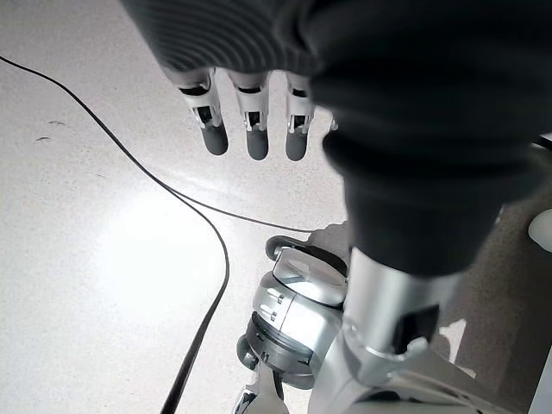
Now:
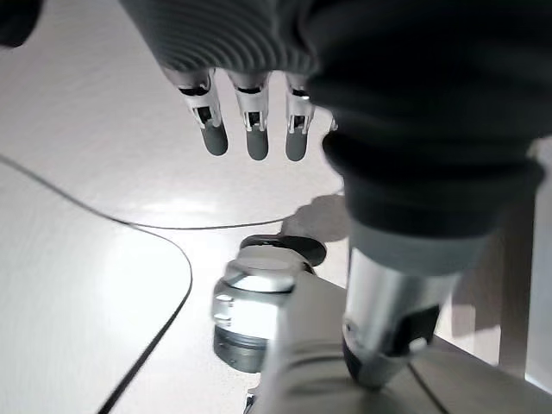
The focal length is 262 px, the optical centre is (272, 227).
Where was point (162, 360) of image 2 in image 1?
[160, 328]
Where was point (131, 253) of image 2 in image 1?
[164, 217]
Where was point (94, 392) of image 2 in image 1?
[86, 338]
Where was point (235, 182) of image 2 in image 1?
[282, 181]
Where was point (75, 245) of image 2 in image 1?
[116, 194]
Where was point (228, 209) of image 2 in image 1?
[268, 204]
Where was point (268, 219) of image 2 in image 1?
[302, 225]
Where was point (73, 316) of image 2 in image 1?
[92, 260]
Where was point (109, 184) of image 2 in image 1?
[165, 147]
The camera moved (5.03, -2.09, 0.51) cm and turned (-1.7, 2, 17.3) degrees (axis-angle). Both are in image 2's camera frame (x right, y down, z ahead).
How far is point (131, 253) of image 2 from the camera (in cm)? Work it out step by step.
Same point in image 1: (164, 217)
Lens distortion: small
With the camera's turn undone = (164, 217) rotated by (1.7, -2, -17.3) degrees = (154, 244)
Disparity in x = 154 - 131 = 23 px
Pixels from centre = 154 - 272 = -118 px
Depth = (focal length * move right - pixels from centre * move ahead) / disparity = (262 * 5.03 - (-118) * 0.51) / 23 = (1317.86 - (-60.18)) / 23 = 1378.04 / 23 = 59.9 cm
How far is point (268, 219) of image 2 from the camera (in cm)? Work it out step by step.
Same point in image 1: (302, 225)
Lens distortion: small
With the camera's turn undone = (302, 225) rotated by (1.7, -2, -17.3) degrees = (290, 210)
Disparity in x = 290 - 268 = 22 px
Pixels from centre = 290 - 272 = 18 px
Depth = (focal length * move right - pixels from centre * move ahead) / disparity = (262 * 5.03 - 18 * 0.51) / 22 = (1317.86 - 9.18) / 22 = 1308.68 / 22 = 59.5 cm
